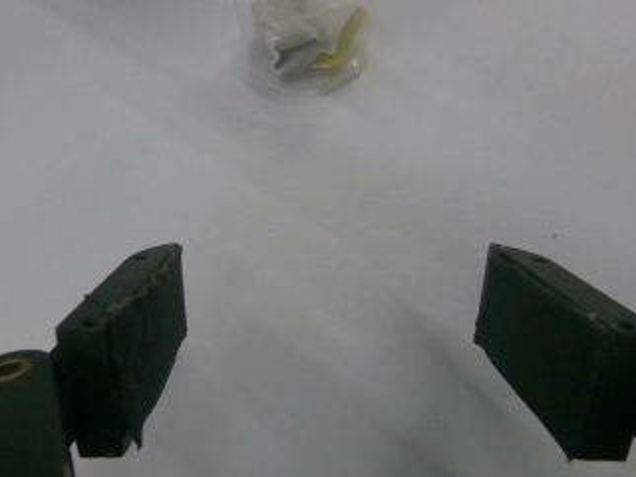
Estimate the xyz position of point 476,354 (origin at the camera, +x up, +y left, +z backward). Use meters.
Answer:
(-0.031, -0.042, -0.119)

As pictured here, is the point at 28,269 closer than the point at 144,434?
No

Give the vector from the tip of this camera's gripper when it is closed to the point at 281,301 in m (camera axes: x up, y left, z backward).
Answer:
(-0.012, 0.013, -0.012)

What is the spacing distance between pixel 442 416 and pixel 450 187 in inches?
2.86

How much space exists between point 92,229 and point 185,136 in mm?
47

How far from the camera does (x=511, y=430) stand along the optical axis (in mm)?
110

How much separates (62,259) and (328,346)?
0.282 feet

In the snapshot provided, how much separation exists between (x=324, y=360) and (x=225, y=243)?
0.047 m

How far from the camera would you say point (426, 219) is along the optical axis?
0.460 feet

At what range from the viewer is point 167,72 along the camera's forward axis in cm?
17.2

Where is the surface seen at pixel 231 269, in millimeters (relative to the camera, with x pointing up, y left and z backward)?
(-9, 26, -129)

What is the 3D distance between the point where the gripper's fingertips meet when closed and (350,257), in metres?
0.021

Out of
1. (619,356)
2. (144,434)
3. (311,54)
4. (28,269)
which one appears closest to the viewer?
(619,356)

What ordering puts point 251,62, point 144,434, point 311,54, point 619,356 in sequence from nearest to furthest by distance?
point 619,356
point 144,434
point 311,54
point 251,62

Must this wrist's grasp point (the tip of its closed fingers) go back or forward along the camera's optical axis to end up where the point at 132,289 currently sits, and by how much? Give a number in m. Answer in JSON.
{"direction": "back", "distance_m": 0.041}

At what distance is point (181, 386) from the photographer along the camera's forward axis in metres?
0.112

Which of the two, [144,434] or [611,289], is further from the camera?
[611,289]

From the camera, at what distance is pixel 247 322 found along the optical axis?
0.121m

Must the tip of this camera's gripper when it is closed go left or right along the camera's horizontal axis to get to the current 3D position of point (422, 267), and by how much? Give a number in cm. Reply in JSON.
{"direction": "right", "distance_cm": 2.9}

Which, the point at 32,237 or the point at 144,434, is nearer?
the point at 144,434

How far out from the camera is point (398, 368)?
0.382 ft

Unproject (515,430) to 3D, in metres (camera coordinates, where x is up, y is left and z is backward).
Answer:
(-0.048, -0.049, -0.110)

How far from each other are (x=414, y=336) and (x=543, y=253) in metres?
0.050

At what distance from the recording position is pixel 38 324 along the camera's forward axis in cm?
11.8

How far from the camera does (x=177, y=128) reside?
0.157 meters

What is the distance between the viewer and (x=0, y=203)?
138 mm

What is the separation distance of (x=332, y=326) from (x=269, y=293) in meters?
0.021
